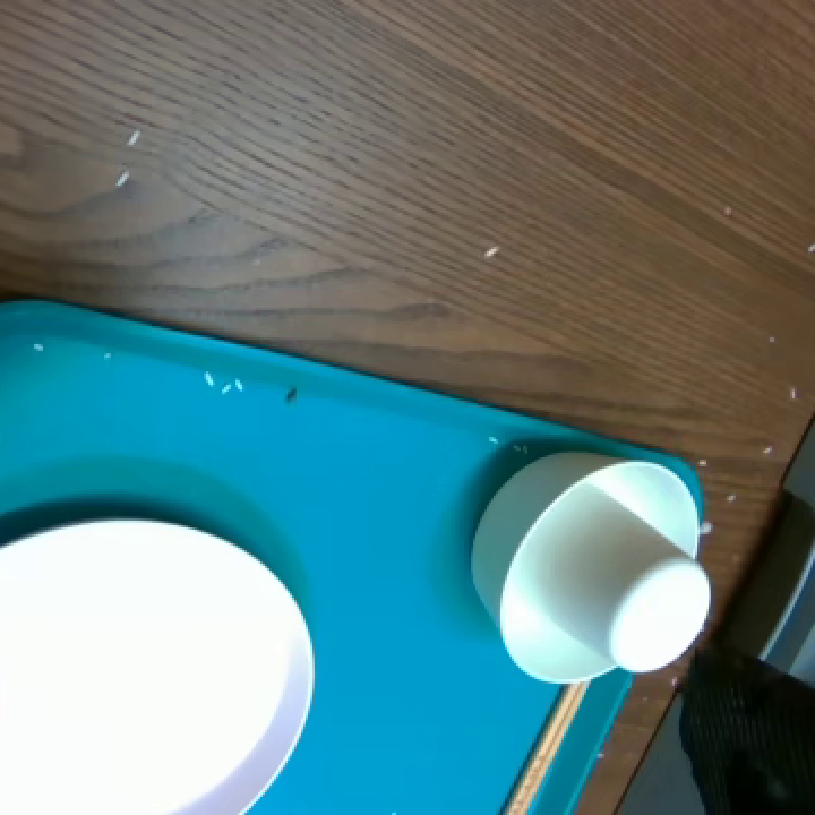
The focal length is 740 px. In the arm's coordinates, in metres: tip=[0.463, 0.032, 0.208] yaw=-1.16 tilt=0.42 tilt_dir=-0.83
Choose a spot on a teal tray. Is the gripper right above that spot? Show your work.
Teal tray: at (73, 415)
Going straight down, the gripper lands at: (120, 339)
Gap right in the picture ≈ -0.019 m
Gap up in the picture ≈ -0.029 m
Picture right, in the arm's axes = (cos(yaw), sin(yaw)) = (cos(-1.16), sin(-1.16)) = (0.399, -0.917)
Picture up, in the arm's axes = (-sin(yaw), cos(yaw)) = (0.917, 0.399)
Move = gap right × picture right + gap up × picture up = -0.019 × (0.399, -0.917) + (-0.029) × (0.917, 0.399) = (-0.034, 0.006) m
Target = tip + move = (0.463, 0.032) + (-0.034, 0.006) = (0.429, 0.038) m
Length of the move = √((-0.034)² + 0.006²) = 0.035 m
Lined up (within 0.02 m)? 0.035 ≥ 0.02, so no
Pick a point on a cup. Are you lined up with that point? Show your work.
Cup: at (592, 585)
Going straight down, the gripper lands at: (120, 339)
Gap right in the picture ≈ 0.180 m
Gap up in the picture ≈ -0.109 m
Picture right, in the arm's axes = (cos(yaw), sin(yaw)) = (cos(-1.16), sin(-1.16)) = (0.399, -0.917)
Picture up, in the arm's axes = (-sin(yaw), cos(yaw)) = (0.917, 0.399)
Move = gap right × picture right + gap up × picture up = 0.180 × (0.399, -0.917) + (-0.109) × (0.917, 0.399) = (-0.028, -0.209) m
Target = tip + move = (0.463, 0.032) + (-0.028, -0.209) = (0.435, -0.177) m
Length of the move = √((-0.028)² + (-0.209)²) = 0.211 m
Lined up (within 0.02 m)? 0.211 ≥ 0.02, so no
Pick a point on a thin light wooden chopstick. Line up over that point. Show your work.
Thin light wooden chopstick: at (537, 768)
Going straight down, the gripper lands at: (120, 339)
Gap right in the picture ≈ 0.226 m
Gap up in the picture ≈ -0.290 m
Picture right, in the arm's axes = (cos(yaw), sin(yaw)) = (cos(-1.16), sin(-1.16)) = (0.399, -0.917)
Picture up, in the arm's axes = (-sin(yaw), cos(yaw)) = (0.917, 0.399)
Move = gap right × picture right + gap up × picture up = 0.226 × (0.399, -0.917) + (-0.290) × (0.917, 0.399) = (-0.176, -0.323) m
Target = tip + move = (0.463, 0.032) + (-0.176, -0.323) = (0.287, -0.291) m
Length of the move = √((-0.176)² + (-0.323)²) = 0.368 m
Lined up before moving (within 0.02 m)? 0.368 ≥ 0.02, so no
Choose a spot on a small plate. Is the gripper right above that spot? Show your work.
Small plate: at (134, 625)
Going straight down, the gripper lands at: (120, 339)
Gap right in the picture ≈ -0.005 m
Gap up in the picture ≈ -0.121 m
Picture right, in the arm's axes = (cos(yaw), sin(yaw)) = (cos(-1.16), sin(-1.16)) = (0.399, -0.917)
Picture up, in the arm's axes = (-sin(yaw), cos(yaw)) = (0.917, 0.399)
Move = gap right × picture right + gap up × picture up = -0.005 × (0.399, -0.917) + (-0.121) × (0.917, 0.399) = (-0.113, -0.044) m
Target = tip + move = (0.463, 0.032) + (-0.113, -0.044) = (0.350, -0.012) m
Length of the move = √((-0.113)² + (-0.044)²) = 0.121 m
Lined up (within 0.02 m)? 0.121 ≥ 0.02, so no
